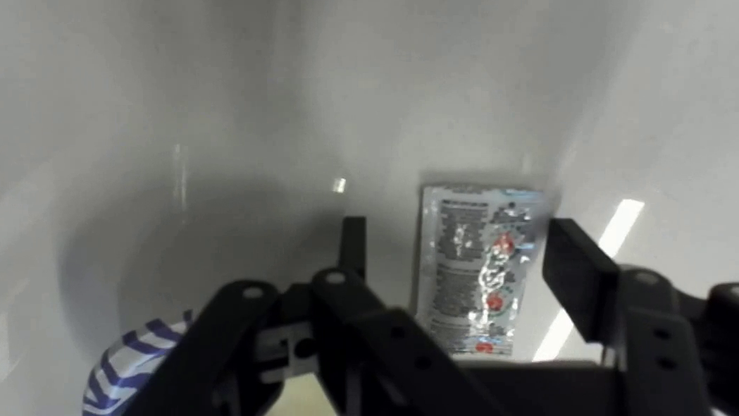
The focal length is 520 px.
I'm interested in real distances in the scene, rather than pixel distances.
Q1. What is the direct line distance between pixel (215,279) and pixel (72,245)? Tell me briefly.
A1. Estimated: 5.3 cm.

Q2. Checking: how far is pixel (118,157) from pixel (716,299)? Tell me briefly.
A2. My estimate is 17.1 cm.

Q3. In terms of distance from the camera, does pixel (215,279) exceed pixel (716,299)?
A3. yes

